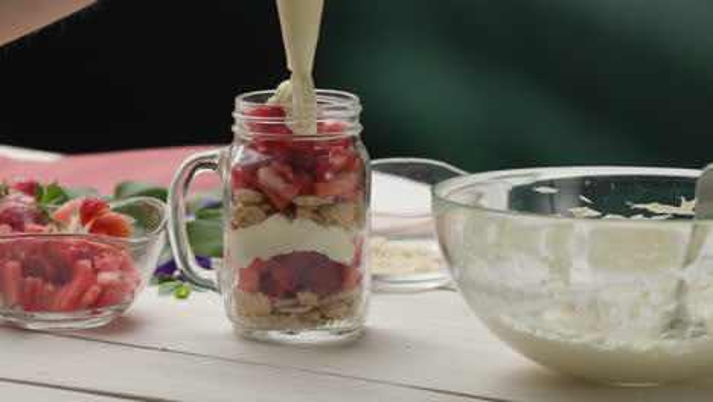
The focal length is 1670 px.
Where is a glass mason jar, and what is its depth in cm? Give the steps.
Pixel: (288, 221)
Opposite edges: (273, 93), (291, 340)
Apparent span = √((291 − 273)² + (340 − 93)²) = 248 px
Real span ≈ 13.0 cm
Depth = focal length × real span / apparent span = 1670 × 13.0 / 248 = 87.5 cm
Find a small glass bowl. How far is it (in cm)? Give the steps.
Pixel: (406, 224)
Opposite edges: (406, 291), (407, 159)
Apparent span = √((407 − 406)² + (291 − 159)²) = 132 px
Real span ≈ 8.5 cm
Depth = focal length × real span / apparent span = 1670 × 8.5 / 132 = 107.5 cm
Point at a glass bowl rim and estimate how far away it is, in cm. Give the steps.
Pixel: (562, 169)
Opposite edges: (431, 191), (697, 175)
Apparent span = √((697 − 431)² + (191 − 175)²) = 266 px
Real span ≈ 13.6 cm
Depth = focal length × real span / apparent span = 1670 × 13.6 / 266 = 85.4 cm
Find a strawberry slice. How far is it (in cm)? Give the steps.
Pixel: (76, 285)
Opposite edges: (63, 311), (90, 261)
Apparent span = √((90 − 63)² + (311 − 261)²) = 57 px
Real span ≈ 3.1 cm
Depth = focal length × real span / apparent span = 1670 × 3.1 / 57 = 90.8 cm
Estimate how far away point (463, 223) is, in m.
0.81
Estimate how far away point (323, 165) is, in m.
0.87
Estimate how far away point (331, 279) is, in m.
0.88
